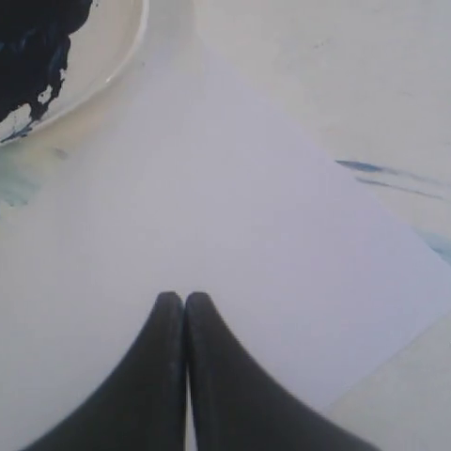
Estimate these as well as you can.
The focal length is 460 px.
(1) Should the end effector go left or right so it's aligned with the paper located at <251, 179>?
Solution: My answer: right.
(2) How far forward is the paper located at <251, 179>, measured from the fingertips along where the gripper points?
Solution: Roughly 12.7 cm.
